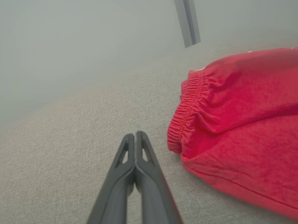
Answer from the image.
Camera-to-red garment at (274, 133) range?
6.6in
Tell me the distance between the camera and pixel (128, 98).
13.7in
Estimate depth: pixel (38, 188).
9.9in
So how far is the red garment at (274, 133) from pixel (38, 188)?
11.3in
